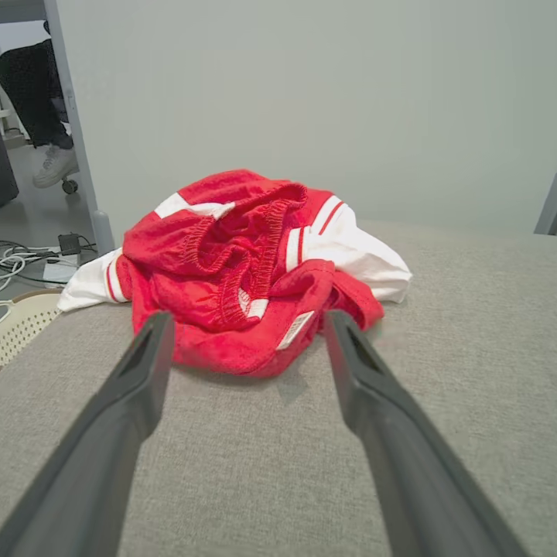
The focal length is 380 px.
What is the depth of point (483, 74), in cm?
64.0
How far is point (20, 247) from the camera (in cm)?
138.3
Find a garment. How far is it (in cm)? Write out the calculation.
Pixel: (25, 64)
Edge pixels: (21, 48), (42, 144)
Size in pixels = sqrt((42 - 21)^2 + (144 - 48)^2) = 98 px
True size: about 36.6 cm
Depth = focal length * true size / size in pixels = 380 * 36.6 / 98 = 141.9 cm
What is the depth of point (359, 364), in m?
0.083
